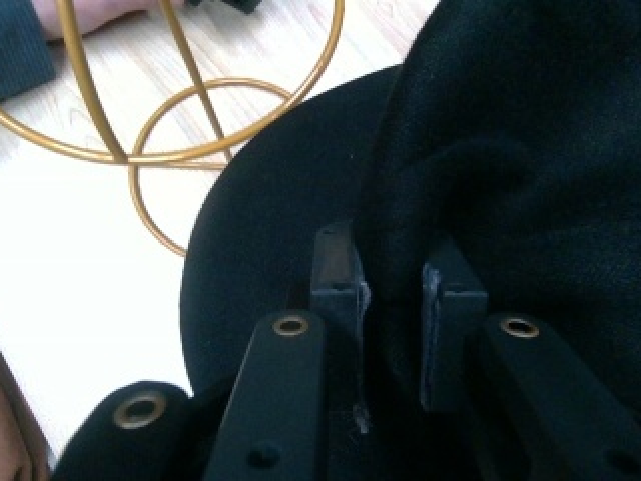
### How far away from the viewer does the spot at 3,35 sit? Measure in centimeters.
32.5

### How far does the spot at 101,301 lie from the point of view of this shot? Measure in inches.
13.0

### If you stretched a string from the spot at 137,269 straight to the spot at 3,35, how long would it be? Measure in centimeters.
19.6

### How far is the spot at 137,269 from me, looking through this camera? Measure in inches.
13.2

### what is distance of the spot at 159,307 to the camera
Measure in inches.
12.9

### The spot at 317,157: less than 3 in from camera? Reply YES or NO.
NO

